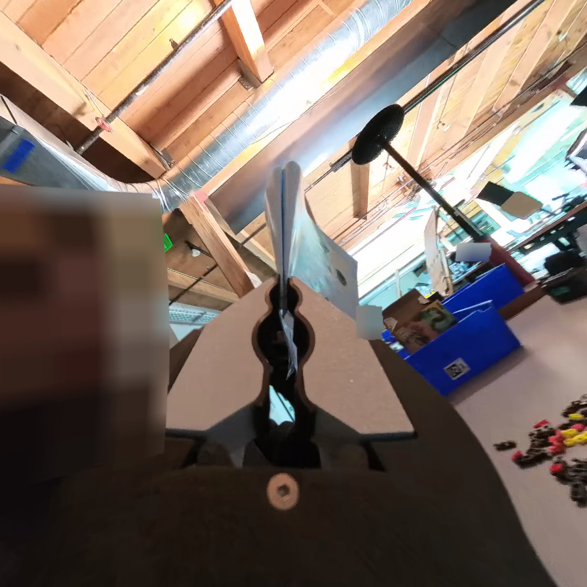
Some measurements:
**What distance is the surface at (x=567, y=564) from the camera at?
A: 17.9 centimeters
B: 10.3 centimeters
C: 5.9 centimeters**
A

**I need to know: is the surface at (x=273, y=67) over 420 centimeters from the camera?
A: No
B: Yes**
A

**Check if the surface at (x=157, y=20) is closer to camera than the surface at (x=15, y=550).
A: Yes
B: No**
B

